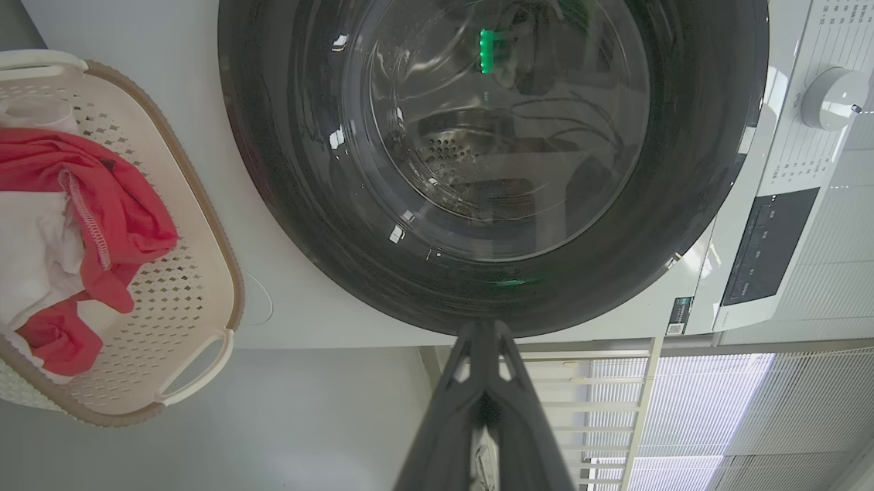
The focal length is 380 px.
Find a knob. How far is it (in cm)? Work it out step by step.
Location: (835, 97)
Edges: (826, 130), (842, 68)
Apparent size = sqrt((842 - 826)^2 + (130 - 68)^2) = 64 px
Actual size: about 5.6 cm
Depth = focal length * actual size / apparent size = 380 * 5.6 / 64 = 33.2 cm
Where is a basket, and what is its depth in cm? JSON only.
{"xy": [186, 288], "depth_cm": 44.2}
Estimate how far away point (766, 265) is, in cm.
45.7
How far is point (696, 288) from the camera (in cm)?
46.8
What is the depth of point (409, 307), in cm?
44.7
